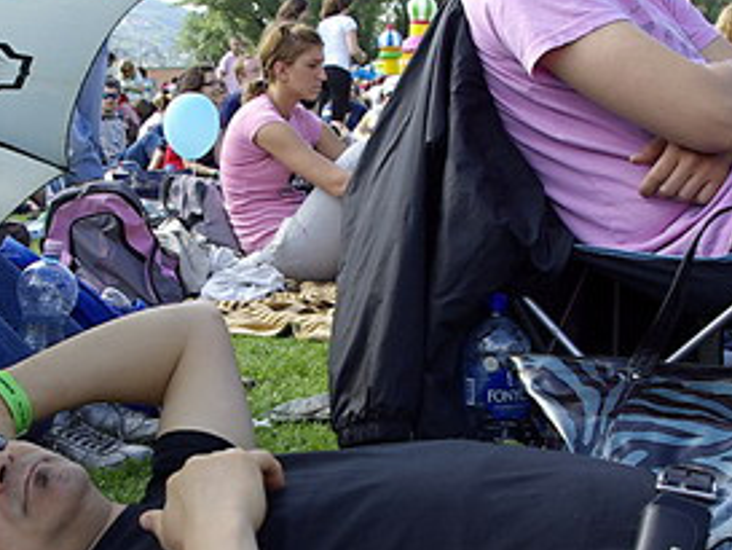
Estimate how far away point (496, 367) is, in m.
3.449
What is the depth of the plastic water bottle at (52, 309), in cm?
457.0
